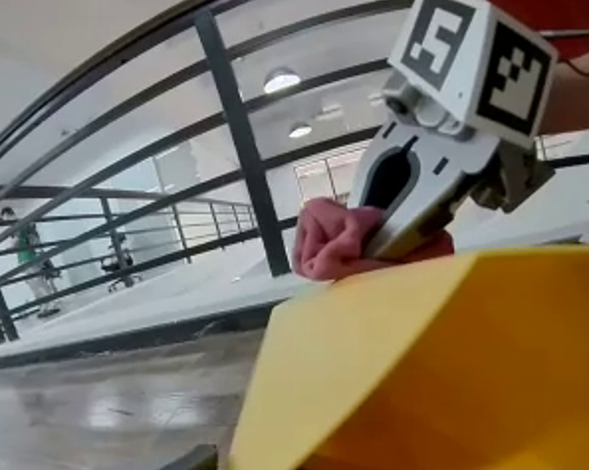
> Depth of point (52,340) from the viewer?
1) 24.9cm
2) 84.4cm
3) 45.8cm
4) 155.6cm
2
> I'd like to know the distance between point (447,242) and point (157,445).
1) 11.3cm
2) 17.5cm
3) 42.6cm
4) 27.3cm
3
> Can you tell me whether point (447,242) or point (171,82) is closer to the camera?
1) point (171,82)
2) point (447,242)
2
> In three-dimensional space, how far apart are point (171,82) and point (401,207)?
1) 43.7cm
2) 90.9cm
2
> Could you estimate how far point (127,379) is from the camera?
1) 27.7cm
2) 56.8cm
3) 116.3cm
2
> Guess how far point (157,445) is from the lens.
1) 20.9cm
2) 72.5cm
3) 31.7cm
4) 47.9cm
3
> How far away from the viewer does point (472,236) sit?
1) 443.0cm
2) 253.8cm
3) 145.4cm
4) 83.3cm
4
